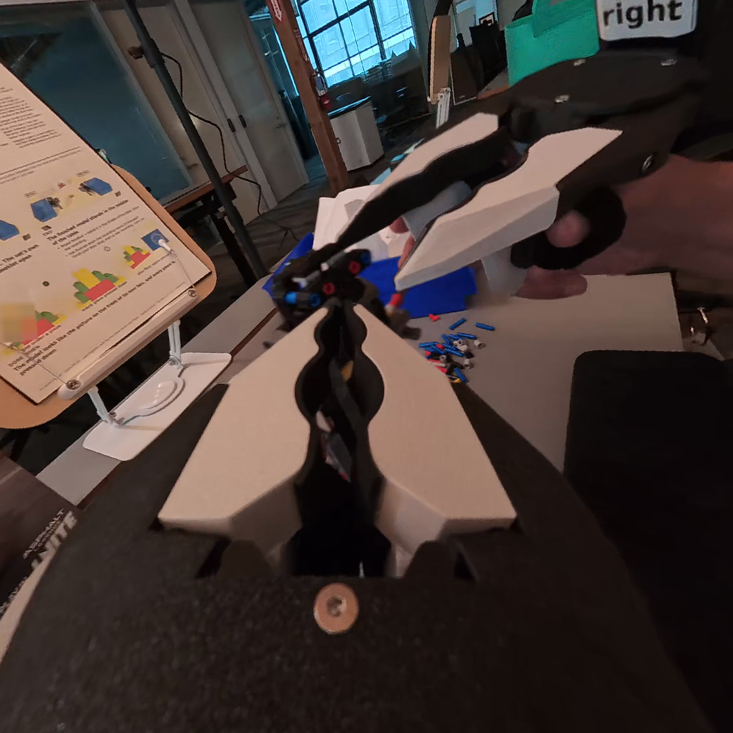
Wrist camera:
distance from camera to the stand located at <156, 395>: 58.5 cm.
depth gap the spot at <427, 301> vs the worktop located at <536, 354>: 10.0 cm.
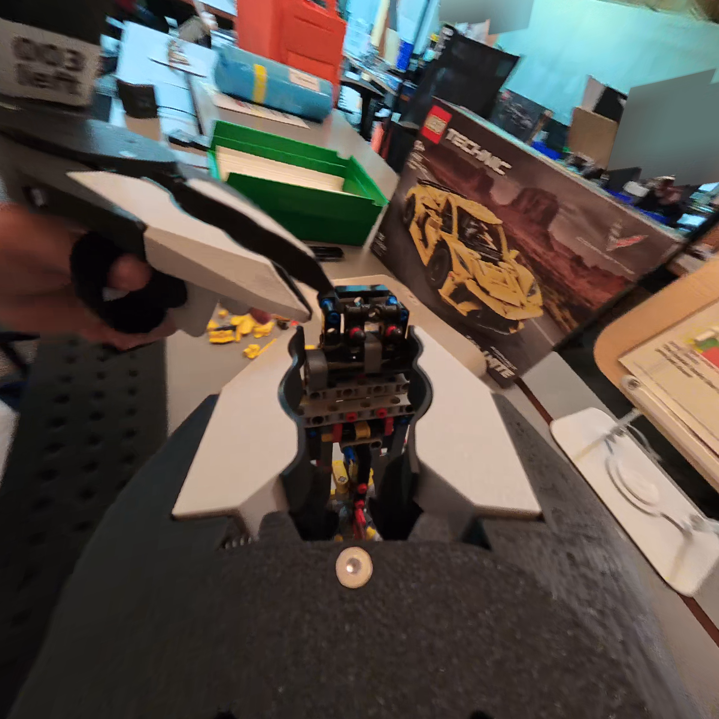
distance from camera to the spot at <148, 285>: 13.2 cm.
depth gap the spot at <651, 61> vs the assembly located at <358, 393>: 274.7 cm.
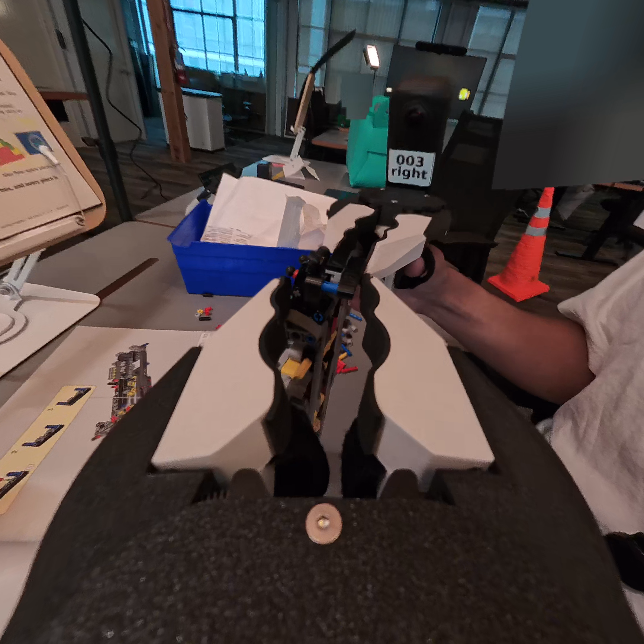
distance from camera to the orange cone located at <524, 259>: 195.8 cm.
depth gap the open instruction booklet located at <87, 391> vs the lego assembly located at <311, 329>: 20.7 cm.
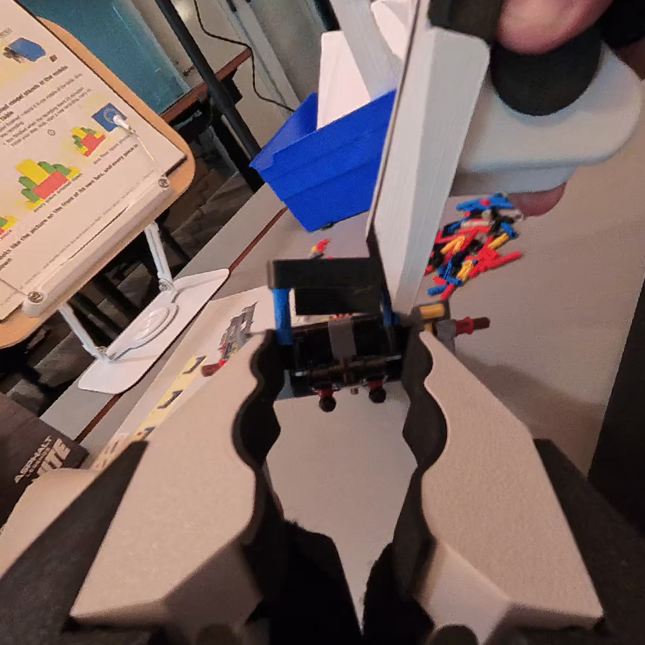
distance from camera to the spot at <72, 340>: 290.5 cm.
